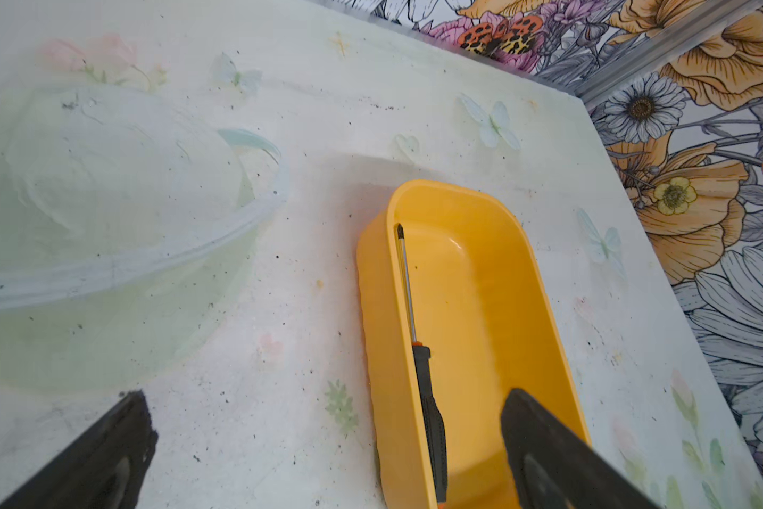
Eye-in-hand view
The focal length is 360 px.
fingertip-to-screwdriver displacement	Right by 3.2 inches; down by 6.6 inches; forward by 3.9 inches
